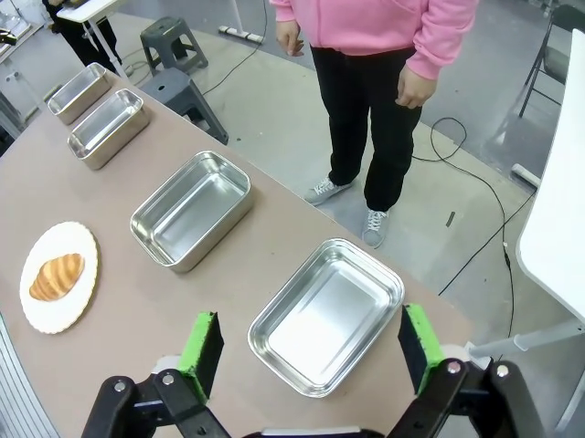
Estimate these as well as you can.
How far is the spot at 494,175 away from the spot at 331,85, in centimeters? My estimate is 109.8 cm.
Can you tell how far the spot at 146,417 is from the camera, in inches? Maybe 3.6 in.
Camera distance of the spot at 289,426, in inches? Roughly 14.8 in.
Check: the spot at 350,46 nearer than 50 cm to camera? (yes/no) no
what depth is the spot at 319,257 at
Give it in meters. I'd say 0.433 m.
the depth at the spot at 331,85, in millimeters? It's roughly 950 mm from the lens.
